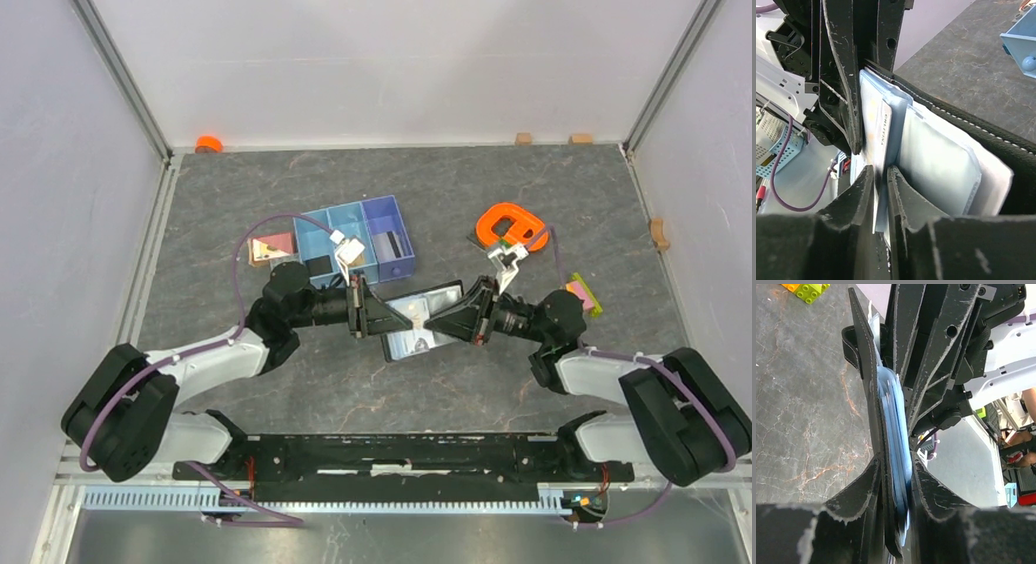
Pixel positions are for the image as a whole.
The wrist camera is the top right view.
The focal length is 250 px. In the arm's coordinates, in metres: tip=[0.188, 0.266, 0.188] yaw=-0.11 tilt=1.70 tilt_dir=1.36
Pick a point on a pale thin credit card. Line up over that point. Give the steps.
Pale thin credit card: pixel (881, 137)
Going straight down, the gripper lands at: (1002, 265)
Offset right in the image ≈ 0.016 m, after correcting for the viewing angle (in raw pixels, the point is left of the landing spot)
Offset up in the image ≈ 0.002 m
Image right, in the arm's axes = (cos(yaw), sin(yaw)) = (cos(-0.11), sin(-0.11)) = (0.994, -0.110)
Image up, in the arm's axes = (-sin(yaw), cos(yaw)) = (0.110, 0.994)
Move = offset right * image right + offset up * image up = 0.016 * (0.994, -0.110) + 0.002 * (0.110, 0.994) = (0.016, 0.000) m
Goal = tip + move = (0.188, 0.266) + (0.016, 0.000) = (0.204, 0.266) m
Length of the move = sqrt(0.016^2 + 0.000^2) = 0.016 m
Lined up already (within 0.02 m)? 0.016 < 0.02, so yes
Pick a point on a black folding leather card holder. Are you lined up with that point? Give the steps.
Black folding leather card holder: pixel (1022, 163)
Going straight down, the gripper lands at: (1002, 265)
Offset right in the image ≈ 0.070 m
Offset up in the image ≈ -0.049 m, after correcting for the viewing angle (in raw pixels, the point is above the landing spot)
Image right, in the arm's axes = (cos(yaw), sin(yaw)) = (cos(-0.11), sin(-0.11)) = (0.994, -0.110)
Image up, in the arm's axes = (-sin(yaw), cos(yaw)) = (0.110, 0.994)
Move = offset right * image right + offset up * image up = 0.070 * (0.994, -0.110) + (-0.049) * (0.110, 0.994) = (0.064, -0.056) m
Goal = tip + move = (0.188, 0.266) + (0.064, -0.056) = (0.252, 0.210) m
Length of the move = sqrt(0.064^2 + (-0.056)^2) = 0.085 m
Lined up (within 0.02 m)? 0.085 >= 0.02, so no
